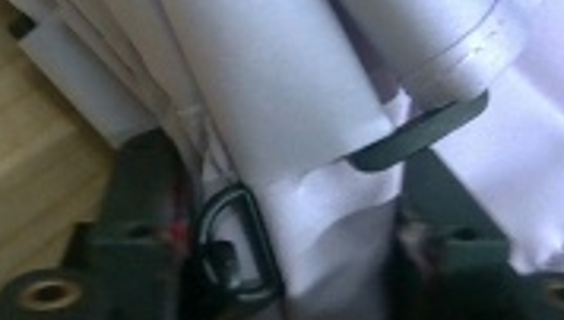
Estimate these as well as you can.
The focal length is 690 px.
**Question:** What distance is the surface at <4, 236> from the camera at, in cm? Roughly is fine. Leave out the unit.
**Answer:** 10

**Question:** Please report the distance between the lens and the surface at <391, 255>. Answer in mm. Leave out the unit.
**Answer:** 86

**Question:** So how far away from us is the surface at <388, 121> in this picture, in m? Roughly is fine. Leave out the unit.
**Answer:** 0.08

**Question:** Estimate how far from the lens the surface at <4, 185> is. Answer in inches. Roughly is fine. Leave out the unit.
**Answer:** 4

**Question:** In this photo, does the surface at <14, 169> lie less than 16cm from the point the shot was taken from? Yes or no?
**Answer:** Yes

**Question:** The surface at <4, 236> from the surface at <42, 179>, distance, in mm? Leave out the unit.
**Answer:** 11

